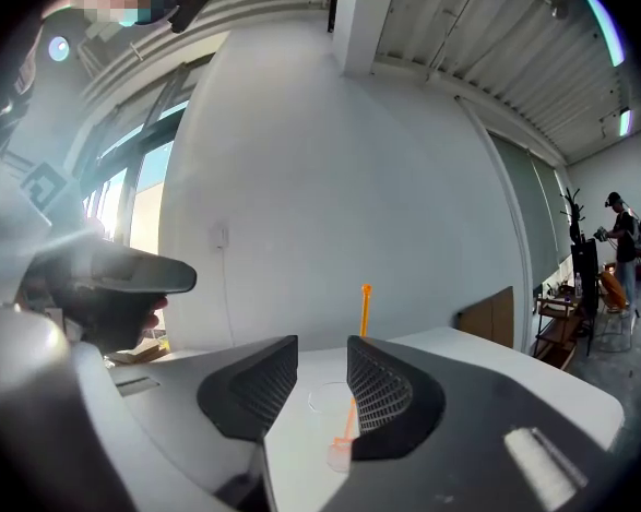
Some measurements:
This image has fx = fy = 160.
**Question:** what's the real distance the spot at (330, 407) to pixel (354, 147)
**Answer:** About 100.5 cm apart.

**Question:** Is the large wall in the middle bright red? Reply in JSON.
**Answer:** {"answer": "no"}

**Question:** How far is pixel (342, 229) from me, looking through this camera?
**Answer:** Pixel (342, 229) sits about 70.3 cm away.

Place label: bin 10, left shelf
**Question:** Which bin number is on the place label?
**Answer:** The label gives bin number 10.

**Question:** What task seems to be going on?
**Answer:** Handling a thin orange stick

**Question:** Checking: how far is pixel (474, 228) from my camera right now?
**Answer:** It's roughly 73.9 cm from the lens.

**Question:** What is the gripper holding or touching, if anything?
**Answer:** A thin orange stick is at the gripper's right jaw, but it isn't clear whether it is being touched.

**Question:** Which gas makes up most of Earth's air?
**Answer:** Nitrogen

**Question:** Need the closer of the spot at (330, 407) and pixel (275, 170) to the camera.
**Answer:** Pretty sure it's the spot at (330, 407).

